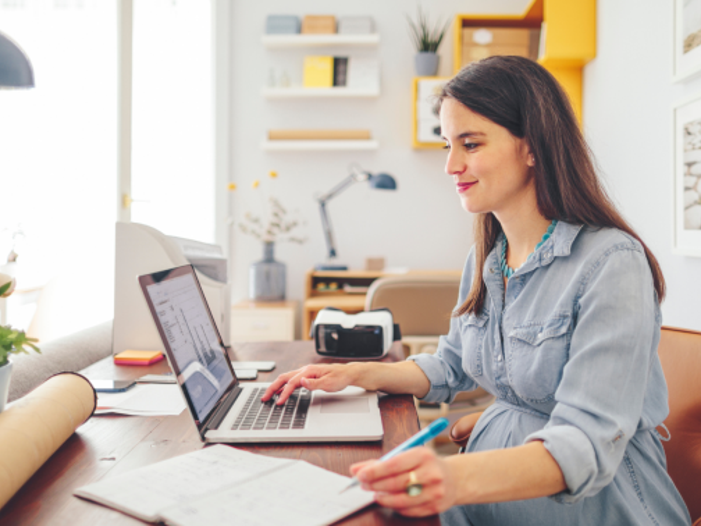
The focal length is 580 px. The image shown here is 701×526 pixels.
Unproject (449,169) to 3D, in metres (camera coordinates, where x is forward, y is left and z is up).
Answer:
(1.02, -0.17, 0.16)

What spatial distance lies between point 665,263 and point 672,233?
0.15 metres

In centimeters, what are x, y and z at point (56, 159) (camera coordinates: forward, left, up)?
(203, 102, 36)

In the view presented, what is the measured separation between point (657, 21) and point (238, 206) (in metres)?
2.51

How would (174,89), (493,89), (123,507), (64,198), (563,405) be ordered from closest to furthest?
(123,507), (563,405), (493,89), (64,198), (174,89)

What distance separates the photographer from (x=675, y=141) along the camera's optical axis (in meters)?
2.04

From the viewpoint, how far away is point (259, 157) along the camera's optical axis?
3.71 m

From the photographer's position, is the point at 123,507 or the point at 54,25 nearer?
the point at 123,507

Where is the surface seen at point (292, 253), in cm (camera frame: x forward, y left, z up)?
(373, 37, 6)

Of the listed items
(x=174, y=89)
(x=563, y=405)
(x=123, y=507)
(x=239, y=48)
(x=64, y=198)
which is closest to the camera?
(x=123, y=507)

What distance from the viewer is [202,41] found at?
135 inches

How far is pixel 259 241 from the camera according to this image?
3733 mm

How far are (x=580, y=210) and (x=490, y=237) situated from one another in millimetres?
240

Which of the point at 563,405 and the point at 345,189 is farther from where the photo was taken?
the point at 345,189

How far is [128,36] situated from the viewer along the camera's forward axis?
2239mm

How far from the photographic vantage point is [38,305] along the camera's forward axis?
201 cm

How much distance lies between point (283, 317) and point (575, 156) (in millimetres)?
2392

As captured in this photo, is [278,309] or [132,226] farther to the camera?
[278,309]

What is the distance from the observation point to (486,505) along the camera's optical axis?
0.95 m

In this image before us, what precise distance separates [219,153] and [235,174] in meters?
0.17

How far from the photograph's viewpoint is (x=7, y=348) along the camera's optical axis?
0.70 meters

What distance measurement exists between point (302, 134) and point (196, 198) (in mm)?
757

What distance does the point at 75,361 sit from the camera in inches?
54.4
